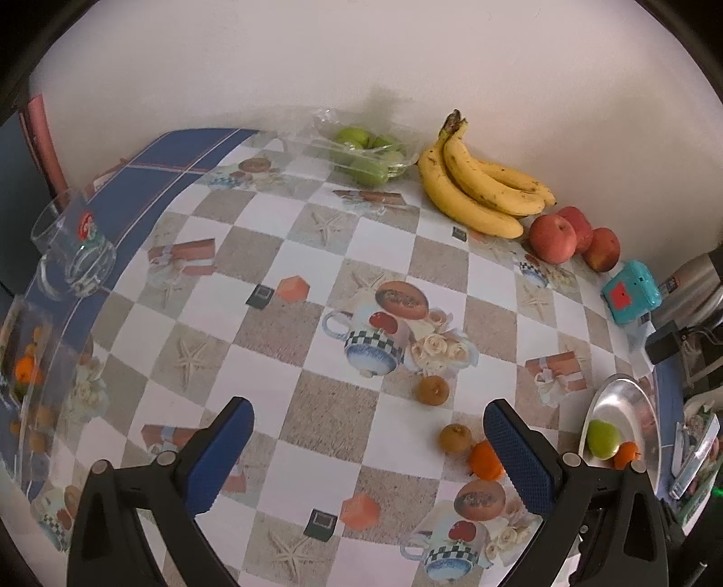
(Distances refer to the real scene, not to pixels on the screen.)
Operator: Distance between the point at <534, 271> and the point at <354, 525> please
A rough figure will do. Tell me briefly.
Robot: They're about 14 in apart.
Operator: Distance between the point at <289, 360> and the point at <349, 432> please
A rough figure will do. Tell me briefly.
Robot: They're about 3 in apart.
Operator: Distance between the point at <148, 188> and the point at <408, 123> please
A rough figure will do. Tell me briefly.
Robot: They're about 17 in apart.
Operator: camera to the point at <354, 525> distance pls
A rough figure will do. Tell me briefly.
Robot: About 7 in.
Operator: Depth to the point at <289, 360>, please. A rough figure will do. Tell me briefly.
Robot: About 9 in.
